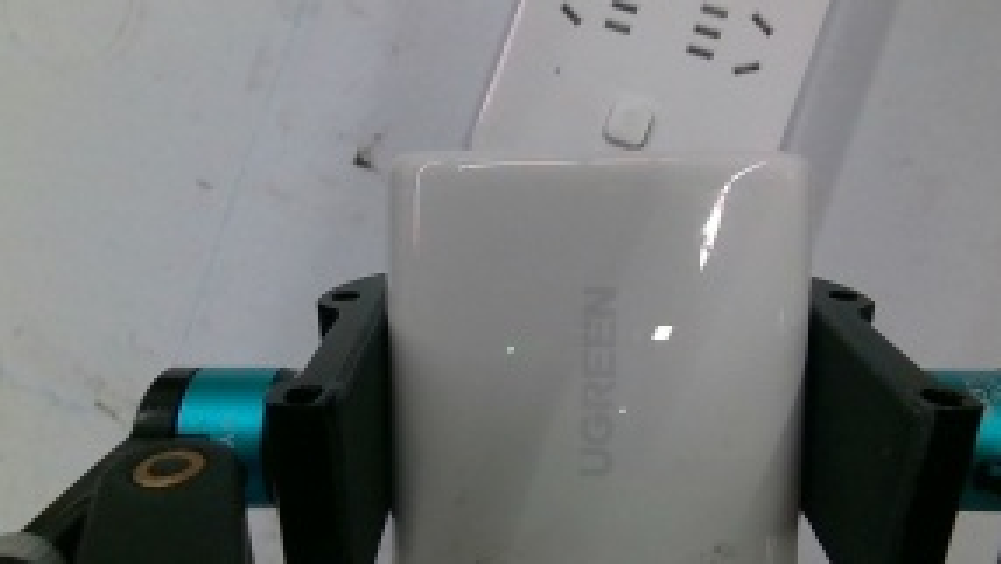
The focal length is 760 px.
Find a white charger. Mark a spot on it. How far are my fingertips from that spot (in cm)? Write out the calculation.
Where the fingertips would meet: at (583, 373), depth: about 11.4 cm
White charger: at (596, 278), depth: about 9.2 cm
Forward = object depth - fingertip depth = 9.2 - 11.4 = -2.2 cm
Right of the fingertips: about 0.0 cm
Down from the fingertips: about -1.3 cm
Straight-line distance = sqrt(forward^2 + right^2 + down^2) = sqrt((-2.2)^2 + 0.0^2 + (-1.3)^2) = 2.6 cm
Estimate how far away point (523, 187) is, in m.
0.092
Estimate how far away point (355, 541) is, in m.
0.082
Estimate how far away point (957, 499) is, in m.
0.074
